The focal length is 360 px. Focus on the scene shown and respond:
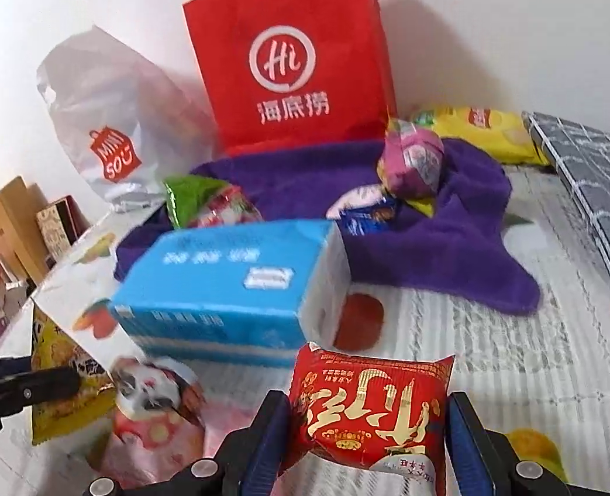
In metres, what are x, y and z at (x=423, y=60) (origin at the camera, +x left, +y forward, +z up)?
(-0.153, 0.446, 0.275)

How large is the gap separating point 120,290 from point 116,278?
15.2 cm

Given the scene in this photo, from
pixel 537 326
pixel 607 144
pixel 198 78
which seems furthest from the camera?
pixel 198 78

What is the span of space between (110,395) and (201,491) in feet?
0.528

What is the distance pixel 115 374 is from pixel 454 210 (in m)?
0.248

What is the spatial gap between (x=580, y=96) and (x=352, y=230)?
433mm

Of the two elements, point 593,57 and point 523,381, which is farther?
point 593,57

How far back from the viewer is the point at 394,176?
0.273 meters

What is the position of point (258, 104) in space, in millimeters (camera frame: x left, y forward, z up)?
(63, 432, 183)

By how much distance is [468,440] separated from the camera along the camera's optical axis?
0.077 meters

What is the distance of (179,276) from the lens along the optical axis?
224 mm

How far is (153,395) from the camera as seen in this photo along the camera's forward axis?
157 mm

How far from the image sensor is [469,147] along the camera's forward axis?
34.5 cm

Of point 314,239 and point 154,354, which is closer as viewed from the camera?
point 314,239

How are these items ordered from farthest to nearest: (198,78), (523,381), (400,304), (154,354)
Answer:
(198,78)
(154,354)
(400,304)
(523,381)

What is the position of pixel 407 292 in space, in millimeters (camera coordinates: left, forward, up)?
(-72, 242, -30)

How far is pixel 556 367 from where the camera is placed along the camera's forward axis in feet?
0.526

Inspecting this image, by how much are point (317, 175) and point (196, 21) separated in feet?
0.866

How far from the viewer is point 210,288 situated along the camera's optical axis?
0.673 ft

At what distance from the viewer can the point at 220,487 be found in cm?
6.8

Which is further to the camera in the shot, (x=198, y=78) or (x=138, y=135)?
(x=198, y=78)

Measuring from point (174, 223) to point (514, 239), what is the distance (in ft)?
1.068

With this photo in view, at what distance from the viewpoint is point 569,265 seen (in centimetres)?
21.8
